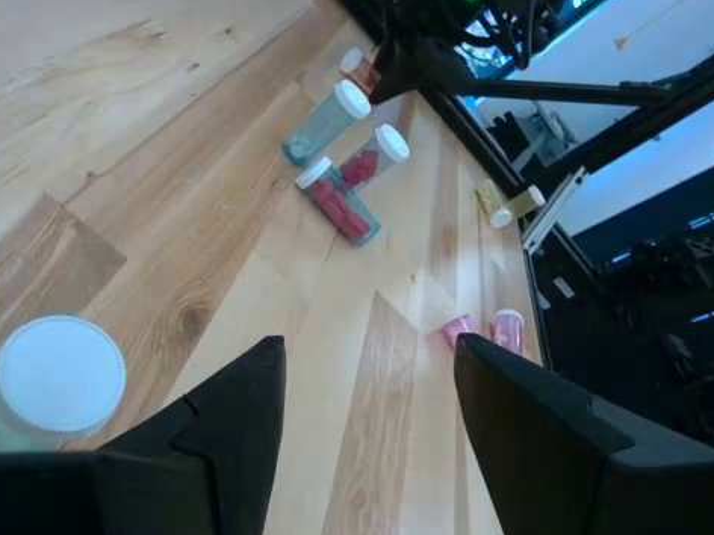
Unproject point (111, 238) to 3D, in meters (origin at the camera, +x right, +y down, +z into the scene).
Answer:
(-0.103, -0.012, 0.197)

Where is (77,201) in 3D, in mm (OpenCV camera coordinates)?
(-115, -27, 194)

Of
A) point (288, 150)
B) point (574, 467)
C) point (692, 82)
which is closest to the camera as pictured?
point (574, 467)

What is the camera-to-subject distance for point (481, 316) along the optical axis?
449 millimetres

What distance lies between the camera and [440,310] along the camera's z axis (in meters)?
0.395

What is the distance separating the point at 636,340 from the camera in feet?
2.719

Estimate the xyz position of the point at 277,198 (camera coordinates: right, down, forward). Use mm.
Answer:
(-50, -43, 303)

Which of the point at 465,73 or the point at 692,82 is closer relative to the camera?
the point at 465,73

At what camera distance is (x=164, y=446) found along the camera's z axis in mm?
58

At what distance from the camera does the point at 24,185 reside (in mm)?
180

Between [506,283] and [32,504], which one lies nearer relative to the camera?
[32,504]

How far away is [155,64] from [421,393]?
25.7 centimetres

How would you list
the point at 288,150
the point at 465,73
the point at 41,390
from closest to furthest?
the point at 41,390 < the point at 288,150 < the point at 465,73

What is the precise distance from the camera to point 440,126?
0.680 m

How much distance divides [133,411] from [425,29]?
0.414 m

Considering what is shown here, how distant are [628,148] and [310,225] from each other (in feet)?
1.835

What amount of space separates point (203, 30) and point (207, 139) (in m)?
0.111

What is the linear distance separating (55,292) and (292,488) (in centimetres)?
12.3

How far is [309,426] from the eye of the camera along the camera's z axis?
22.9cm

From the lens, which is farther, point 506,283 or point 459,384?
point 506,283

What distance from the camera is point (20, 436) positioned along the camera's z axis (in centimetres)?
9.1

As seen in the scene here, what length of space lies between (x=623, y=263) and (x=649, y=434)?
0.873m

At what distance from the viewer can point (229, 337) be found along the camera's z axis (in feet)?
0.719
